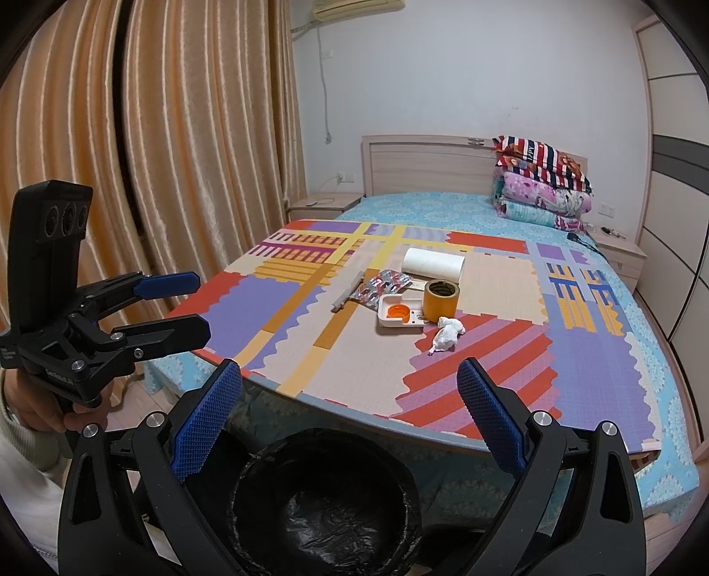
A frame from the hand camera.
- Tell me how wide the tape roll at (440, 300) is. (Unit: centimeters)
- 4.6 cm
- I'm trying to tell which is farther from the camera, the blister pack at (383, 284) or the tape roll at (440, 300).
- the blister pack
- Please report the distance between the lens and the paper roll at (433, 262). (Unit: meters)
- 0.430 m
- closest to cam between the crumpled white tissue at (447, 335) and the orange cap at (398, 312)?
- the crumpled white tissue
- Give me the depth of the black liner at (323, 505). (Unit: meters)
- 0.364 m
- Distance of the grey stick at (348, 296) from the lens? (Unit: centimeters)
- 42.1 cm
